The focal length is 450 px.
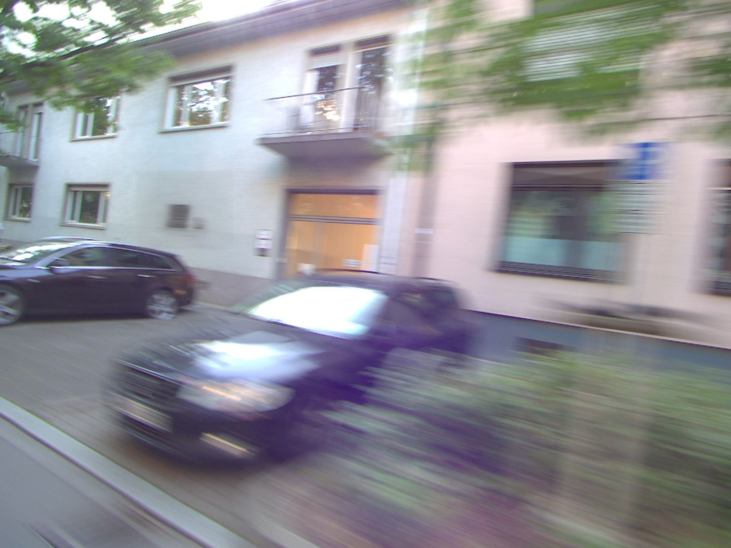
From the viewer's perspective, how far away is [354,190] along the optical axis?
10212 millimetres

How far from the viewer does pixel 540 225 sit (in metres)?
8.62

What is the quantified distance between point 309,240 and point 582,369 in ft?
29.9

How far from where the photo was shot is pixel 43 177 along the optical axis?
59.5 feet

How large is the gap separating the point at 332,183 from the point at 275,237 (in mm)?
2074

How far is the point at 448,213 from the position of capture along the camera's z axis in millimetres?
8875

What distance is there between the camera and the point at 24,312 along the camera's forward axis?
735 centimetres

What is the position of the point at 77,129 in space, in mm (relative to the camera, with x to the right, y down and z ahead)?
(-10879, -5264, 17317)

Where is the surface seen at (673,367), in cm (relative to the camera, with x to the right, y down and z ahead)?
(147, 43, 212)

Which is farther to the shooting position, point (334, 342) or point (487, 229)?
point (487, 229)

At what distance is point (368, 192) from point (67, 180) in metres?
13.3

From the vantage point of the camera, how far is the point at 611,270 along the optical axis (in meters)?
7.50

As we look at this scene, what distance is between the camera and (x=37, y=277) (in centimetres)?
741

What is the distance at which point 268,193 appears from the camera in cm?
1164

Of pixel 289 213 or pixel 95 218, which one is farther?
pixel 95 218

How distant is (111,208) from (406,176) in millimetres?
14931

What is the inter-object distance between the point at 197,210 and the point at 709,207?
41.5 feet

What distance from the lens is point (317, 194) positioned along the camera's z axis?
11.2 m

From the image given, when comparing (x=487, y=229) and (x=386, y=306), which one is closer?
(x=386, y=306)

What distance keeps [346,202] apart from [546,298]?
7.60 metres

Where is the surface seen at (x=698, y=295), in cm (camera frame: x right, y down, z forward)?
(499, 31, 671)

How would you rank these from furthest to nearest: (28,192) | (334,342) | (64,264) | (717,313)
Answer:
(28,192) → (64,264) → (717,313) → (334,342)

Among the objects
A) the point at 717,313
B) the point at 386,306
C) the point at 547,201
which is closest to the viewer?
the point at 386,306
